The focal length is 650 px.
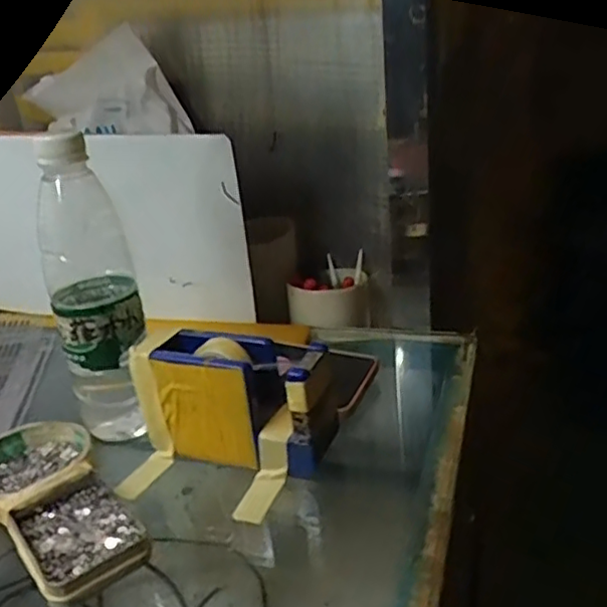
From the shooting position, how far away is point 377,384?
67.0 centimetres

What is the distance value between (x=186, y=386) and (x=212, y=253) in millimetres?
224

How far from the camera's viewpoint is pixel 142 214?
64.3 centimetres

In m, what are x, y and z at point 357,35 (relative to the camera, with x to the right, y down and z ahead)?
(0.050, -0.250, 0.603)

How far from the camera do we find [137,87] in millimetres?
678

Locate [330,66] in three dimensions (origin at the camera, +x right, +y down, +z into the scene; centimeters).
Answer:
(2.6, -23.1, 63.1)

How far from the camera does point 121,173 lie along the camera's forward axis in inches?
24.77

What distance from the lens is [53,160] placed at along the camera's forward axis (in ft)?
1.393

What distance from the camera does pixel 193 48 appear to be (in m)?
0.691

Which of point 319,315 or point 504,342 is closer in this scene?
point 319,315

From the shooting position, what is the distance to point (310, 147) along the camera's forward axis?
2.241 feet

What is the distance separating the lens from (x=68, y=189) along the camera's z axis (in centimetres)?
43.7

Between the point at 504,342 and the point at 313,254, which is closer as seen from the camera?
the point at 313,254

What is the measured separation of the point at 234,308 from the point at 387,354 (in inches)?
6.27

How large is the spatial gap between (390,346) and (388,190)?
153mm

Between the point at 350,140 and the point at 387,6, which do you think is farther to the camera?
the point at 350,140

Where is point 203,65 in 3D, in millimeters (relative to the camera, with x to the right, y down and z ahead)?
(-108, -257, 697)

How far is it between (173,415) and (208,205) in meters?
0.231

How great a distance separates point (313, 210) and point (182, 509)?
13.82 inches

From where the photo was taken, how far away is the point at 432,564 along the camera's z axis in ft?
1.178

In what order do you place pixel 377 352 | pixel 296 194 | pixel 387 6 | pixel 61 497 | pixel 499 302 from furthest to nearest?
pixel 499 302 > pixel 296 194 > pixel 377 352 > pixel 387 6 > pixel 61 497

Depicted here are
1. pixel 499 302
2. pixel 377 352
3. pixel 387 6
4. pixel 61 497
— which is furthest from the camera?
pixel 499 302

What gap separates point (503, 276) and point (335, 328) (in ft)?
1.700
